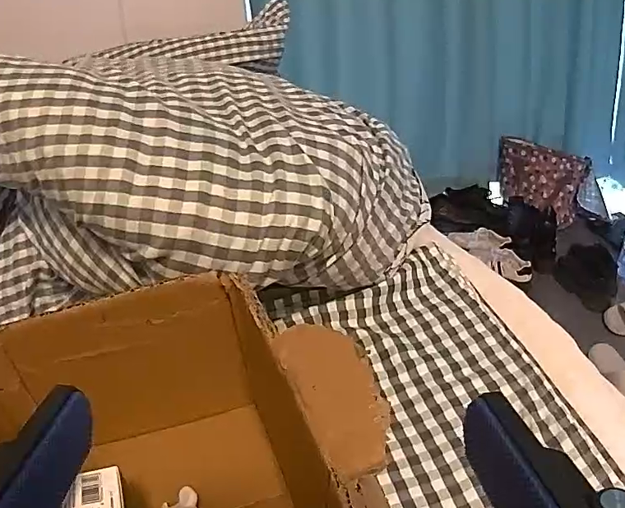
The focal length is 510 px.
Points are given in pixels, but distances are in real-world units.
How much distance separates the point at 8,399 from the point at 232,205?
0.815ft

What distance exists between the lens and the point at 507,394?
0.41 metres

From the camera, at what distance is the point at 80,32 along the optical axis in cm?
114.7

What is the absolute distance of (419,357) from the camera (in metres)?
0.47

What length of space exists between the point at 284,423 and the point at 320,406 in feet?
0.25

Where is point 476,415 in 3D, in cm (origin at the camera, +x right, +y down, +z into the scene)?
(3.9, 3.7, 11.0)

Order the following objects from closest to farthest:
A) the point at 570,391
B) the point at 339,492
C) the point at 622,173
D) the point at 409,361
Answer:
1. the point at 339,492
2. the point at 570,391
3. the point at 409,361
4. the point at 622,173

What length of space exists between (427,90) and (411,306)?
1.30 metres

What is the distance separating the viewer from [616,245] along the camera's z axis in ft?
5.31

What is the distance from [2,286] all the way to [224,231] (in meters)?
0.33

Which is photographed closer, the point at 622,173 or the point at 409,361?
the point at 409,361

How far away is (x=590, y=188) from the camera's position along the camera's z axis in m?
1.81

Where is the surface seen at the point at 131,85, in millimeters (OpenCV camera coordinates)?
(-160, -151, 414)

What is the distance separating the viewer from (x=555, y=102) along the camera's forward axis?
1.82m

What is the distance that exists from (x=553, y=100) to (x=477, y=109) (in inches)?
14.75

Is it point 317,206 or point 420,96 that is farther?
point 420,96

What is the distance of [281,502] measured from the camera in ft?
1.17

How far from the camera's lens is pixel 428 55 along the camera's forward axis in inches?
61.87

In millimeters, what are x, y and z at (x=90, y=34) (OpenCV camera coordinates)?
(-576, -582, 1160)

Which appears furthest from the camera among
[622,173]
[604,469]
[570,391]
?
[622,173]

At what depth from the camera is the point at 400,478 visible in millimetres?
367

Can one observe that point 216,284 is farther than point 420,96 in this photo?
No

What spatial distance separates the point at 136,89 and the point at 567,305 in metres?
1.41
